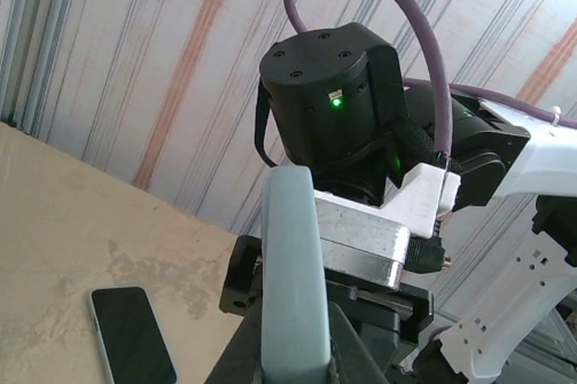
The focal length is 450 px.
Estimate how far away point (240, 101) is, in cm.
77.5
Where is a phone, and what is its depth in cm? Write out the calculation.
Position in the image: (138, 363)
Edges: (99, 348), (161, 333)
Apparent span = √((161 − 99)² + (348 − 333)²) = 64 px
True span ≈ 7.3 cm
Depth = focal length × true span / apparent span = 450 × 7.3 / 64 = 51.3 cm
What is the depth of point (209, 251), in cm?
73.0
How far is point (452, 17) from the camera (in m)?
0.689
